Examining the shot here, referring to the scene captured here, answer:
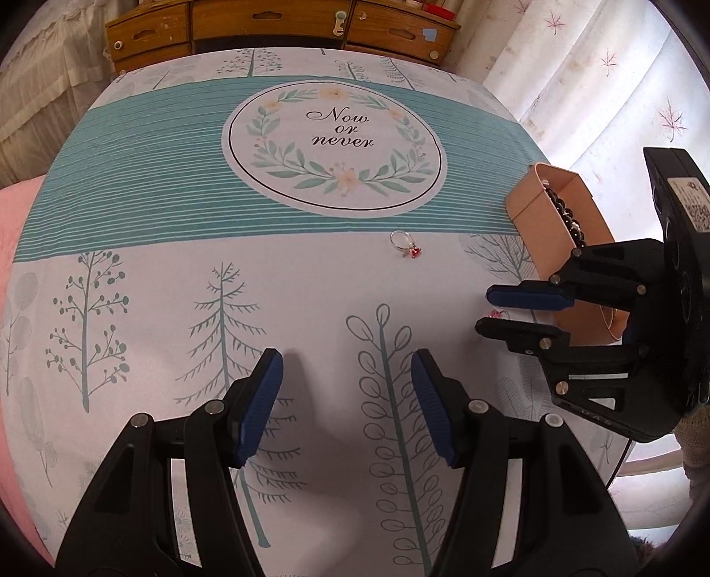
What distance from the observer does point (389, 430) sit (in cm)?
12.8

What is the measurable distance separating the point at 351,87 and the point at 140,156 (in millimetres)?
235

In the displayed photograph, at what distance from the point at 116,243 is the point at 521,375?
0.968 ft

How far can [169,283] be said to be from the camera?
135 millimetres

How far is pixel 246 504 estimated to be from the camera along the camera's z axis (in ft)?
0.32

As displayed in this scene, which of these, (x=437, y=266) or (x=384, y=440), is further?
(x=437, y=266)

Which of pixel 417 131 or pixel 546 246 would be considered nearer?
pixel 546 246

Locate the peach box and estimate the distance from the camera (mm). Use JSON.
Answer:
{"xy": [530, 208], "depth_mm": 193}

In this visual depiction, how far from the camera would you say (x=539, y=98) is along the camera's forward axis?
1.265 ft

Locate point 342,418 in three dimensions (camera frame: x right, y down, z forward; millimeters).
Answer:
(-3, 71, 127)

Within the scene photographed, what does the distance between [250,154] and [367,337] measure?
159mm

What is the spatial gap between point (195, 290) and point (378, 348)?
10.8 cm

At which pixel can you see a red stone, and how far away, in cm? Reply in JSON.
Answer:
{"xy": [406, 245], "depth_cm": 17.7}

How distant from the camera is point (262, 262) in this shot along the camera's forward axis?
6.01 inches

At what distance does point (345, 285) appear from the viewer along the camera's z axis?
0.515ft

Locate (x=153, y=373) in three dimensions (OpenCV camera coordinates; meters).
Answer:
(-0.105, 0.051, 0.113)

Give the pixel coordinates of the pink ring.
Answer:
(495,315)

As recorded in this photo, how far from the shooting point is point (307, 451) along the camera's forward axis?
0.12 meters

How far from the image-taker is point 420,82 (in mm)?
311
